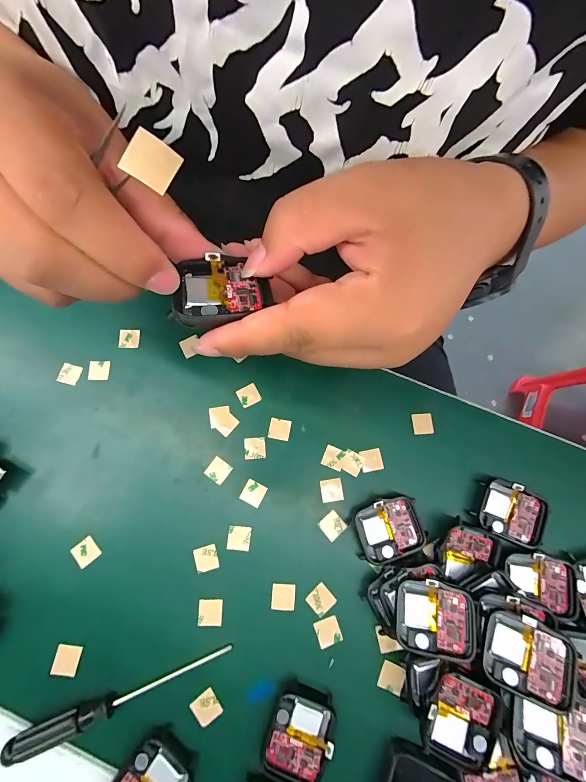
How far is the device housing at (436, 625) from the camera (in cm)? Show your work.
Endpoints: (434, 580), (434, 657)
Real size ~ 4.5 cm
Apparent size = 657 - 580 = 77 px
Focal length ~ 330 px
Depth = focal length * real size / apparent size = 330 * 4.5 / 77 = 19.3 cm
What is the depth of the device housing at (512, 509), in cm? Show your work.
Endpoints: (480, 504), (546, 521)
Real size ~ 4.7 cm
Apparent size = sqrt((546 - 480)**2 + (521 - 504)**2) = 68 px
Depth = focal length * real size / apparent size = 330 * 4.7 / 68 = 22.8 cm
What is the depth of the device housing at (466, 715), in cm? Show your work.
Endpoints: (477, 683), (449, 761)
Real size ~ 4.6 cm
Apparent size = sqrt((477 - 449)**2 + (761 - 683)**2) = 83 px
Depth = focal length * real size / apparent size = 330 * 4.6 / 83 = 18.3 cm
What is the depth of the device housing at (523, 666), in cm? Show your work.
Endpoints: (484, 641), (575, 675)
Real size ~ 5.3 cm
Apparent size = sqrt((575 - 484)**2 + (675 - 641)**2) = 97 px
Depth = focal length * real size / apparent size = 330 * 5.3 / 97 = 18.0 cm
